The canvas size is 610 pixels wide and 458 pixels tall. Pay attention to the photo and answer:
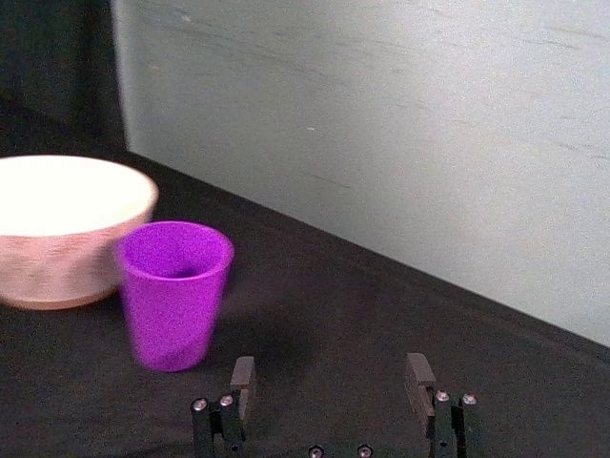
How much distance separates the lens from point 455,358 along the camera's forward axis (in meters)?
0.32

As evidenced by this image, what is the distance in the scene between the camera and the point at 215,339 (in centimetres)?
28.4

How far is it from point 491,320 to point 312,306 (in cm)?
18.2

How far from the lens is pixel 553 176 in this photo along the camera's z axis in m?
0.60

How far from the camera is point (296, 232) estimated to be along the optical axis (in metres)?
0.45

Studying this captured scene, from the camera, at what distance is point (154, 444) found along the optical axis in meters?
0.21

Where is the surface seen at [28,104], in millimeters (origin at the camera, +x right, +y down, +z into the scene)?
(-606, -274, 815)

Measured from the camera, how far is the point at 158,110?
89.3 centimetres

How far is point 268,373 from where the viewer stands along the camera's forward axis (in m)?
0.27

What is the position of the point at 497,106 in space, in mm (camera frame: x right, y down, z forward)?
(310, -198, 600)

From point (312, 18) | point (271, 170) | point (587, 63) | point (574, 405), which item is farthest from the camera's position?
point (271, 170)

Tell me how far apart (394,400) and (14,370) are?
0.820 feet

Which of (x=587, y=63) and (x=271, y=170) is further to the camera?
(x=271, y=170)

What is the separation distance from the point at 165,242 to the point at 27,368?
0.367ft

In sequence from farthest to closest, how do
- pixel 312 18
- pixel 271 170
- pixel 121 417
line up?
pixel 271 170 → pixel 312 18 → pixel 121 417

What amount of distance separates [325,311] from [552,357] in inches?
8.42

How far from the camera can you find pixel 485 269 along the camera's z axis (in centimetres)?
70.7

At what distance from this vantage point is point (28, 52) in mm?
768

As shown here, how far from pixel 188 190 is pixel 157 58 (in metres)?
0.52

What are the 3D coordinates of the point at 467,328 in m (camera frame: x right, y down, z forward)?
(0.155, 0.094, 0.355)

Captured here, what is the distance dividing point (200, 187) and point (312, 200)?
34.7 centimetres

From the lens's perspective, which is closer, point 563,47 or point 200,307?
point 200,307

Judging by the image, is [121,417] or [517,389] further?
[517,389]
